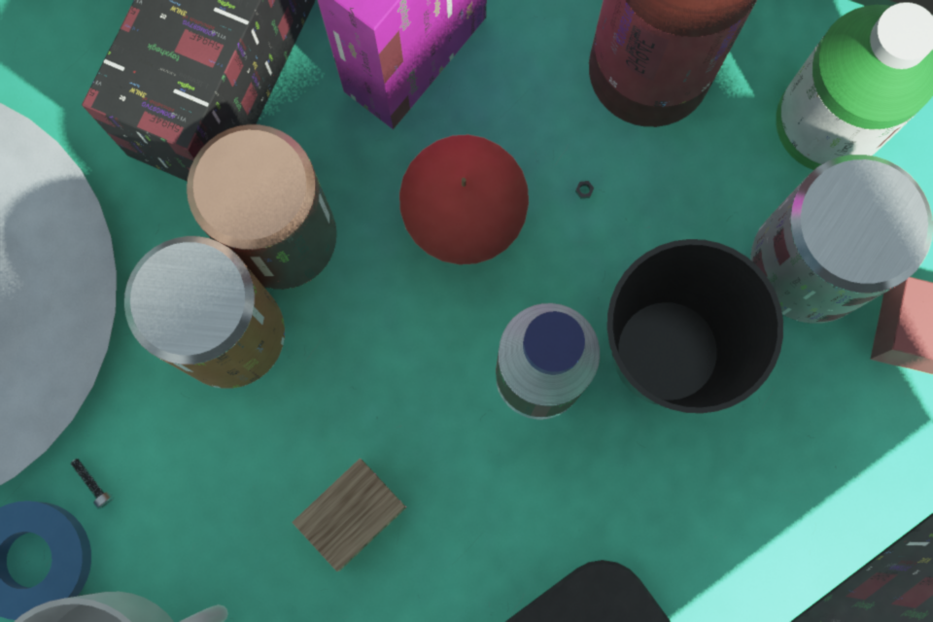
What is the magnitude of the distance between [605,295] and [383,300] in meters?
0.13

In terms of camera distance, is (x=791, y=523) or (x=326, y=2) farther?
(x=791, y=523)

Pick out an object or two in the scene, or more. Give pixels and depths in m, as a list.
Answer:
- block (349,515): 0.756 m

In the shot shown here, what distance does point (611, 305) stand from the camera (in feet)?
2.27

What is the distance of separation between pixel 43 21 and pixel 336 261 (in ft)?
0.78

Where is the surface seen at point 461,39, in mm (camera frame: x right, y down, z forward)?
(-3, -164, 809)

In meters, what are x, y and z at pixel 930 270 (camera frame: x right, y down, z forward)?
(0.278, -0.024, 0.800)

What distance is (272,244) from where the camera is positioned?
0.68 metres

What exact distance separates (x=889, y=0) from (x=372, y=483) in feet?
1.39

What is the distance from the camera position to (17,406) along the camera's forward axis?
0.78 m

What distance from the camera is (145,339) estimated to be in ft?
2.20

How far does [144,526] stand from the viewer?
776mm

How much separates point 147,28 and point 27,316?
192 millimetres

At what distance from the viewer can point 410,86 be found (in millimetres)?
783

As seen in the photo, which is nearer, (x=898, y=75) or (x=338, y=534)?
(x=898, y=75)

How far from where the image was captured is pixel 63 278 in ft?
2.59

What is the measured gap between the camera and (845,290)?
27.23 inches

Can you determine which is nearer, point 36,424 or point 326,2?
point 326,2
